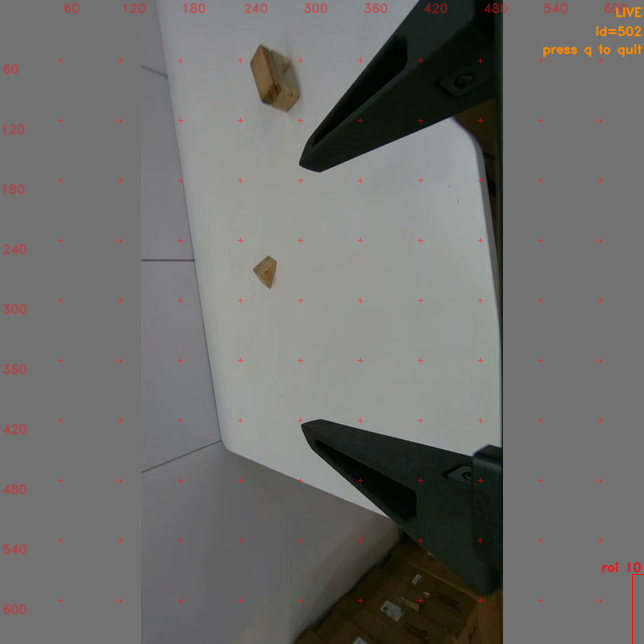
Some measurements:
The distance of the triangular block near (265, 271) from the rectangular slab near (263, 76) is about 0.26 m.
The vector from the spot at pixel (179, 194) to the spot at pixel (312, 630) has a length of 1.17 m.
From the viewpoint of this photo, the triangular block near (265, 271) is 0.51 m away.
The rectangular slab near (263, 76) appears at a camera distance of 0.41 m.
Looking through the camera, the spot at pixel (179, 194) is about 0.71 m away.
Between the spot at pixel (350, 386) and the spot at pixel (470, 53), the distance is 0.39 m.
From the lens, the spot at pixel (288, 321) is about 0.51 m away.
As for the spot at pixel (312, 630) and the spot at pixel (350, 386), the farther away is the spot at pixel (312, 630).
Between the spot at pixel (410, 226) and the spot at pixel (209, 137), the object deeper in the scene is the spot at pixel (209, 137).
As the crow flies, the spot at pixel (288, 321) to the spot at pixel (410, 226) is 0.24 m.
